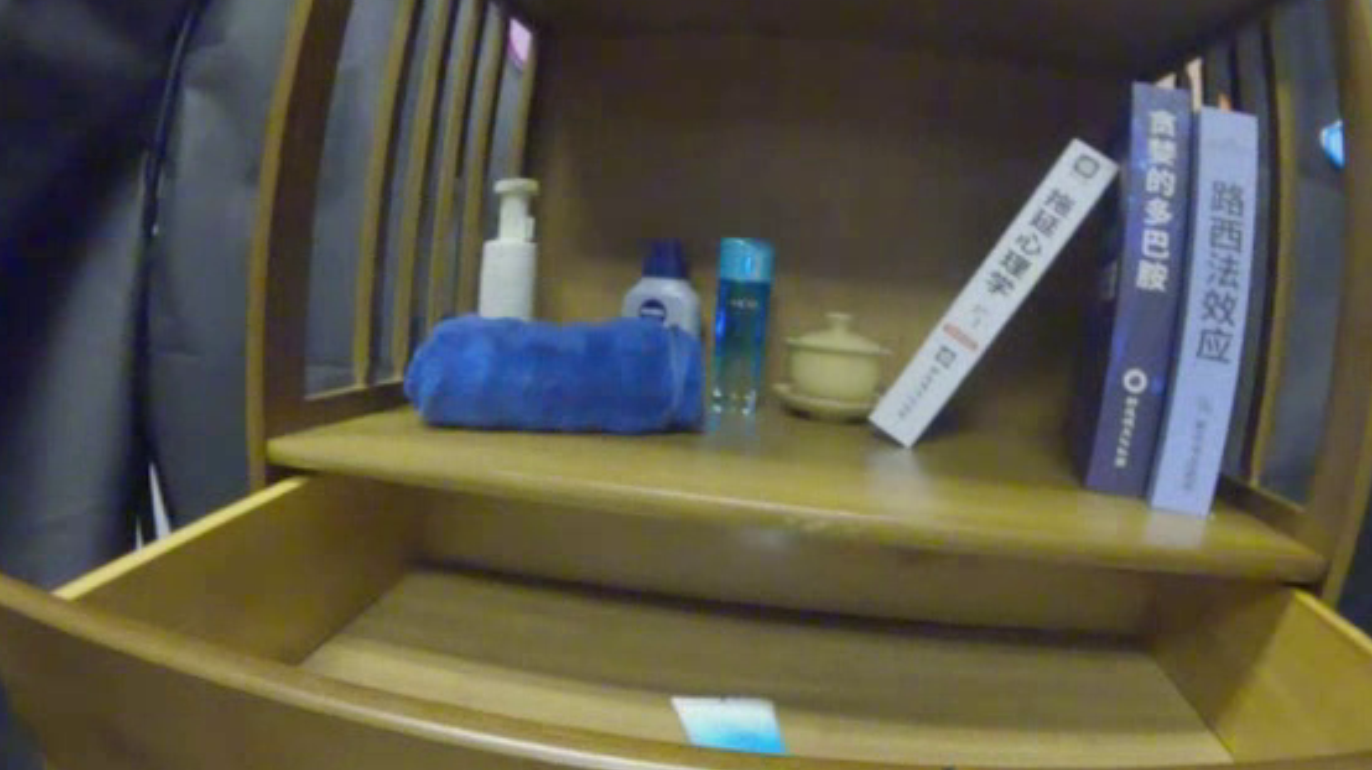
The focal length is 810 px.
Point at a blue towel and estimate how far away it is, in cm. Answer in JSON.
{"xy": [506, 372], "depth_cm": 42.1}
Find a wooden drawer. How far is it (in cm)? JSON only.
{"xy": [352, 649], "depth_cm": 39.4}
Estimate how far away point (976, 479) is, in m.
0.43
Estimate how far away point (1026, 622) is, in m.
0.49
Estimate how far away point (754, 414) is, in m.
0.58
